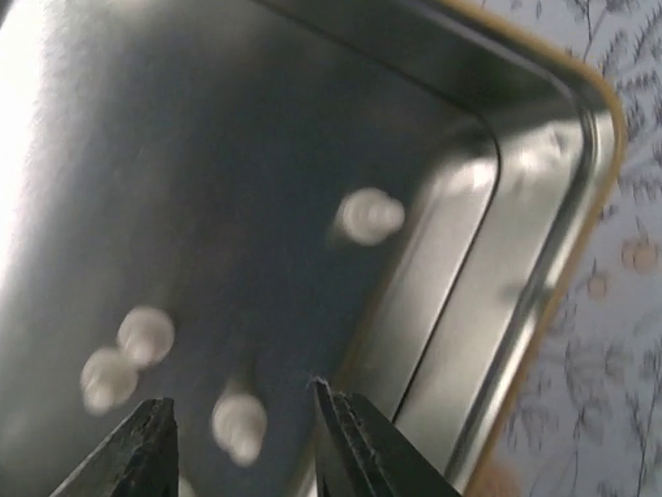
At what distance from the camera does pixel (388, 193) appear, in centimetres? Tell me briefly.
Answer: Pixel (388, 193) is at a depth of 18.1 centimetres.
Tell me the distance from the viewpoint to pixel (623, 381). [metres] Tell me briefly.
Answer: Seen from the camera, pixel (623, 381) lies at a depth of 0.209 metres.
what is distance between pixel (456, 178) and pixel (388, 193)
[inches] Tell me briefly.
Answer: A straight line from pixel (456, 178) to pixel (388, 193) would be 0.9 inches long.
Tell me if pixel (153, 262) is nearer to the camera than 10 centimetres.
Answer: No.
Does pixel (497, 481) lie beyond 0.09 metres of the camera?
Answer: Yes.
